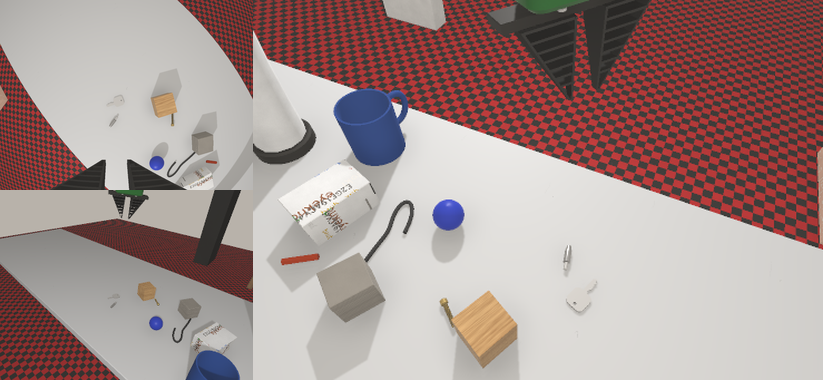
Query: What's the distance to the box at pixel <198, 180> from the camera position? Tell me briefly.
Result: 0.367 m, roughly.
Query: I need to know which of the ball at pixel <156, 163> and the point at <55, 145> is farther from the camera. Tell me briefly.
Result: The point at <55, 145>, by depth.
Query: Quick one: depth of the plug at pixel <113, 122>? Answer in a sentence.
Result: I'd say 0.410 m.
